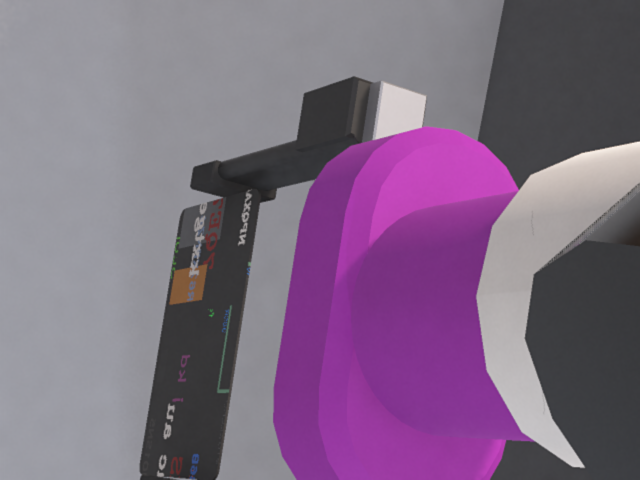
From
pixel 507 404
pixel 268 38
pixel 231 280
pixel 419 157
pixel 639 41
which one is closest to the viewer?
pixel 507 404

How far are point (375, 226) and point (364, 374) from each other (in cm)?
3.4

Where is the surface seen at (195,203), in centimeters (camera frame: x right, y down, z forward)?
(-14.7, -4.3, 172.1)

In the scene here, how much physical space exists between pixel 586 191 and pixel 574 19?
3.191ft

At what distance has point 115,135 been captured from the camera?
175.1cm

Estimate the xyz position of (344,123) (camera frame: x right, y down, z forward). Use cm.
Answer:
(0.6, -3.0, 36.9)

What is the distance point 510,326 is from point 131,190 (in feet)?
4.863

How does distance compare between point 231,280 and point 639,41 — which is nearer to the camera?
point 231,280

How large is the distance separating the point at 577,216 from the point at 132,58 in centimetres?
159.3

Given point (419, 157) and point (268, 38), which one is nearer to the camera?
point (419, 157)

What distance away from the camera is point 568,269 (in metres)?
0.210

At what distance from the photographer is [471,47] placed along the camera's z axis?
1869 millimetres

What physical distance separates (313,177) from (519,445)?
59.0 centimetres

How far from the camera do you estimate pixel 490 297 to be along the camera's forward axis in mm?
266

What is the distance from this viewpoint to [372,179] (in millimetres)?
328

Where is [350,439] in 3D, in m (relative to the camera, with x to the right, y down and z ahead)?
(0.007, 0.044, 0.318)

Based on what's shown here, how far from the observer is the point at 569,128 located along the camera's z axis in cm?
108.3

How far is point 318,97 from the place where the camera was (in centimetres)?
38.4

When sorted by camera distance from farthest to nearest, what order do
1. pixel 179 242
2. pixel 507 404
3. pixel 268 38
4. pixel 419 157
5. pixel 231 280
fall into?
1. pixel 268 38
2. pixel 179 242
3. pixel 231 280
4. pixel 419 157
5. pixel 507 404

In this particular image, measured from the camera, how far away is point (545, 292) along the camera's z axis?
0.219m

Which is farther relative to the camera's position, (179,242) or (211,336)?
(179,242)

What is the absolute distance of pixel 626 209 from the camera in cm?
20.4

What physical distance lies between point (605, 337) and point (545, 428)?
55mm
